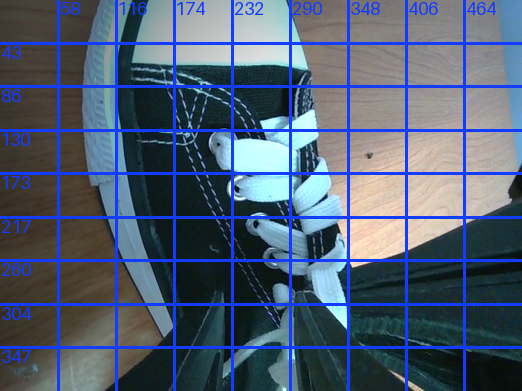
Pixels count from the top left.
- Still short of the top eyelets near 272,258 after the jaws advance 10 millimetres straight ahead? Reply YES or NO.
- YES
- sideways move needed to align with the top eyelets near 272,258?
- The horizontal offset in the image from the tool tip to the top eyelets near 272,258 is 4 millimetres right.
